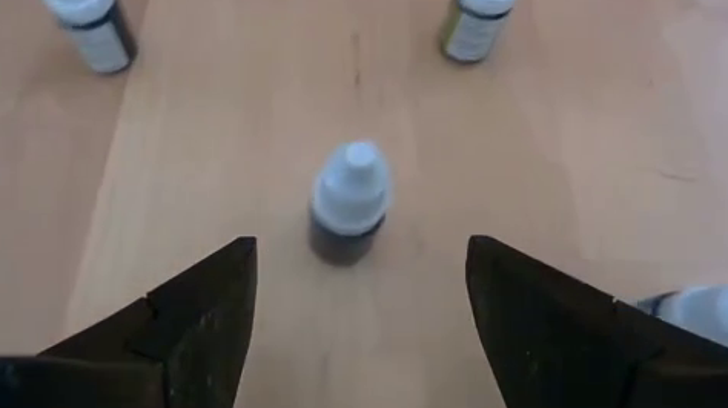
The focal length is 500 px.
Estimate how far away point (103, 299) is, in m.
0.131
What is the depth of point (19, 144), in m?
0.150
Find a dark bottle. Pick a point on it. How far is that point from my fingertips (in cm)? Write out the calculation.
Where the fingertips would meet: at (368, 259), depth ≈ 11.0 cm
Dark bottle: at (349, 195), depth ≈ 10.7 cm
Forward = object depth - fingertip depth = 10.7 - 11.0 = -0.3 cm
Right of the fingertips ≈ -0.4 cm
Down from the fingertips ≈ -1.4 cm
Total distance = √(forward² + right² + down²) = √((-0.3)² + (-0.4)² + (-1.4)²) = 1.5 cm
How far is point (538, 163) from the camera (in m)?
0.155
